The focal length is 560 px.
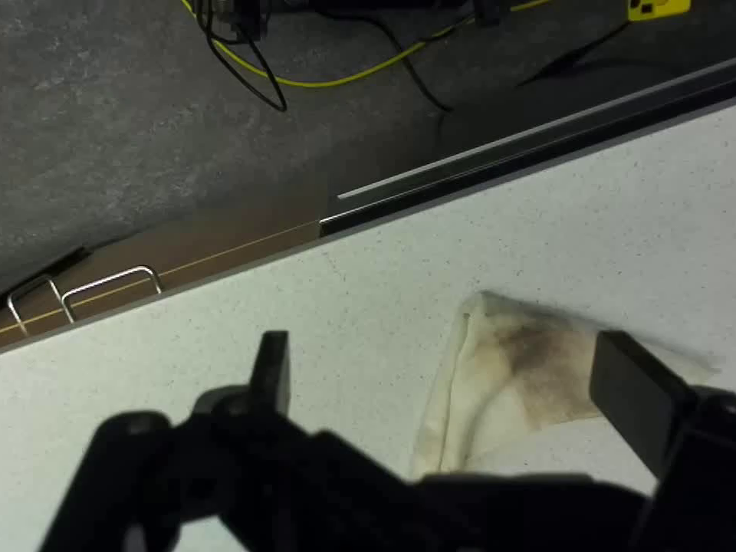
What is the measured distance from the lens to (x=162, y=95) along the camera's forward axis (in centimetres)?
129.5

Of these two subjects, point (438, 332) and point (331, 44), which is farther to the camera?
point (331, 44)

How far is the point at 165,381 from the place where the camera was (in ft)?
1.598

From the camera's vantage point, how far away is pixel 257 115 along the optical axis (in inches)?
51.75

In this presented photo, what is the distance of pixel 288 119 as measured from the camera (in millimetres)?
1321

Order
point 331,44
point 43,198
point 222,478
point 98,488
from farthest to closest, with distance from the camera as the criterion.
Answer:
point 43,198 → point 331,44 → point 222,478 → point 98,488

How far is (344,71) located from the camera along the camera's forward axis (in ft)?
4.229

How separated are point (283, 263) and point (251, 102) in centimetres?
95.7

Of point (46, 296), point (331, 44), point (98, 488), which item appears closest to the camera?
point (98, 488)

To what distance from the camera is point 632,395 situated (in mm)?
143

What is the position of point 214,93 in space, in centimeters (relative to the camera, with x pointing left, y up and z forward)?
(36.0, 42.8, 129.5)

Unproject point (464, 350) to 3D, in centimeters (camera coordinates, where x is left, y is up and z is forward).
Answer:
(-7.8, -6.1, 46.7)

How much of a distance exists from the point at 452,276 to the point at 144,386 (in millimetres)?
286

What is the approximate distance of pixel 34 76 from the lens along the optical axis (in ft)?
4.187

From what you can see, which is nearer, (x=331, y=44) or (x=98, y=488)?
(x=98, y=488)

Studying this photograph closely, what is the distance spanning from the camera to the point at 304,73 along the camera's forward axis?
1.286 metres

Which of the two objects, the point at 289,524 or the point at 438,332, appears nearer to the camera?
the point at 289,524

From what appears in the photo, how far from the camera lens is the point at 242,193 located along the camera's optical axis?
1376 mm

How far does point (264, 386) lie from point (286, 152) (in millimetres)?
1275

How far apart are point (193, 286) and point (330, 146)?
0.938 meters

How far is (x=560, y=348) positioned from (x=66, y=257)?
1.065 m

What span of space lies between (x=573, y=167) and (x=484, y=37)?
949mm

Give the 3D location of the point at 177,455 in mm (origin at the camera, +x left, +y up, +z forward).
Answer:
(37, -35, 107)
